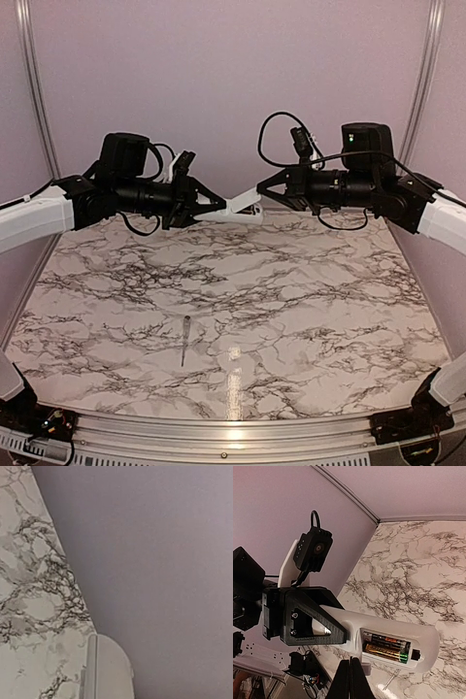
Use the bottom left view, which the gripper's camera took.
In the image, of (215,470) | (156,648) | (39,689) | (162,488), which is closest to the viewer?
(39,689)

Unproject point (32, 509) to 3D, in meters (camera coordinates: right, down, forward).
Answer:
(-0.162, -0.144, 0.674)

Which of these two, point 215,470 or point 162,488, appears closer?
point 215,470

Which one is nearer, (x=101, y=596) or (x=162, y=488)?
(x=162, y=488)

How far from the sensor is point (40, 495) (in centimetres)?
71.9

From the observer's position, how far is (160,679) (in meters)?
0.74

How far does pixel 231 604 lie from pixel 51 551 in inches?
14.23

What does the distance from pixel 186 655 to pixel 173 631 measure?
5.7cm

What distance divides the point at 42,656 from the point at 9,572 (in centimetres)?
14.4

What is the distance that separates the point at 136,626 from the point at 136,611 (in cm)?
3.2

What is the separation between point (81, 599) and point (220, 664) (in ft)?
1.03

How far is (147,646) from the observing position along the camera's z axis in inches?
29.13

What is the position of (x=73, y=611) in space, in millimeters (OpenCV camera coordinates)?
(-82, 54, 675)

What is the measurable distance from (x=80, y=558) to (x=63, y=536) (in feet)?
0.21

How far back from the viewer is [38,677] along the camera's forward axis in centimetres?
52.3

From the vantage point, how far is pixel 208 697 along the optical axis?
0.70 metres

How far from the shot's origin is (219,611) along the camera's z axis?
67.3 cm

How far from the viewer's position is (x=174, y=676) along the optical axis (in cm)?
72.7

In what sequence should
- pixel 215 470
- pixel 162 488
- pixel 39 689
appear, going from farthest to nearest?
pixel 162 488 → pixel 215 470 → pixel 39 689

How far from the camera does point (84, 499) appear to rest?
2.436 ft

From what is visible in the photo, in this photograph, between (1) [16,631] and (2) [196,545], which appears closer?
(1) [16,631]

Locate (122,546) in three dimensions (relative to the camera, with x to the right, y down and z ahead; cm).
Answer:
(1.3, -7.3, 72.7)

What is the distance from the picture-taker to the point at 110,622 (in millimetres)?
761
